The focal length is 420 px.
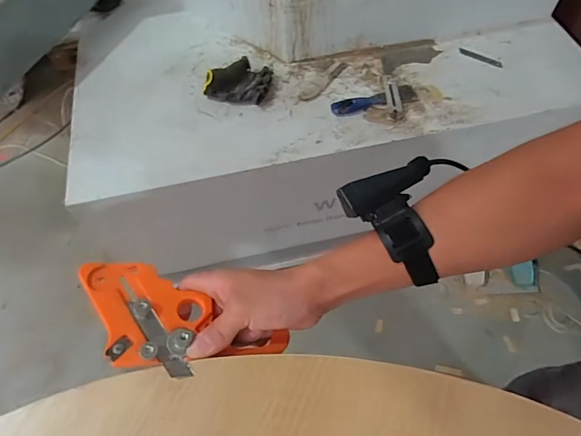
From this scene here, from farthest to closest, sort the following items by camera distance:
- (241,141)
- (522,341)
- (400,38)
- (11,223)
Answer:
(11,223)
(522,341)
(400,38)
(241,141)

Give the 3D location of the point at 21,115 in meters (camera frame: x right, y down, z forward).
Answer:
(-0.971, -0.369, 1.501)

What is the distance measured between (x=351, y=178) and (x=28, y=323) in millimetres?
980

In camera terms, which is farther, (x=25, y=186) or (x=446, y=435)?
(x=25, y=186)

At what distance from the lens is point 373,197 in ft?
1.17

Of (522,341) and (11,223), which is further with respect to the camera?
(11,223)

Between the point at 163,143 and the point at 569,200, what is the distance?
69.8 cm

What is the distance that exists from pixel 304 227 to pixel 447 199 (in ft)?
2.15

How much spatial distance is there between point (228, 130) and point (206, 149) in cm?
6.1

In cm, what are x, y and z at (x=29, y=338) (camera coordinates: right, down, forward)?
(-71.9, 33.1, 114.2)

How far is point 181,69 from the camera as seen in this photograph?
89.8 cm

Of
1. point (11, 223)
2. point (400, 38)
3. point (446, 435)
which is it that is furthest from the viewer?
point (11, 223)

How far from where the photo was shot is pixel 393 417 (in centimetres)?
31.8

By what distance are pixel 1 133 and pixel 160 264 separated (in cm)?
93.0

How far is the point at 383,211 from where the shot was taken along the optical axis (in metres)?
0.35

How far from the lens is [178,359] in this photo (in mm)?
345

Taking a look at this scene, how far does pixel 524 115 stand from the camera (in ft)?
2.62

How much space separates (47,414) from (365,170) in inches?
25.98

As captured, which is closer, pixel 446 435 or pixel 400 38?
pixel 446 435

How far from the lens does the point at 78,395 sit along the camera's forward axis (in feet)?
1.10

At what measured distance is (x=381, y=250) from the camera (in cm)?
34.1

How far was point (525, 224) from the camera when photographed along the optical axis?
303 mm

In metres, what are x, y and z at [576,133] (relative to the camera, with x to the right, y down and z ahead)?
(0.198, -0.059, 0.288)
